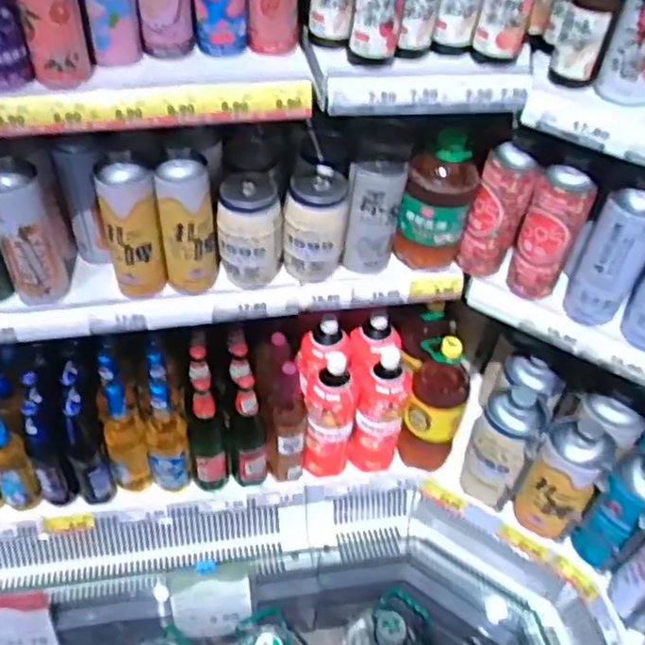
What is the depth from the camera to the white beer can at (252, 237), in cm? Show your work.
Edge pixels: (249, 171), (249, 289)
Physical span across the view ≈ 18.2 cm
Span in pixels = 289 − 171 = 118 px
Focal length ≈ 650 px
Depth = focal length × physical span / span in pixels = 650 × 18.2 / 118 = 100.3 cm
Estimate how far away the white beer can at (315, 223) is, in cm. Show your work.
Edge pixels: (318, 163), (310, 283)
Physical span across the view ≈ 19.1 cm
Span in pixels = √((318 − 310)² + (283 − 163)²) = 120 px
Depth = focal length × physical span / span in pixels = 650 × 19.1 / 120 = 103.5 cm
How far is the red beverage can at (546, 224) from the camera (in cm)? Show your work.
Edge pixels: (576, 168), (524, 299)
Physical span across the view ≈ 21.5 cm
Span in pixels = √((576 − 524)² + (299 − 168)²) = 141 px
Depth = focal length × physical span / span in pixels = 650 × 21.5 / 141 = 99.1 cm
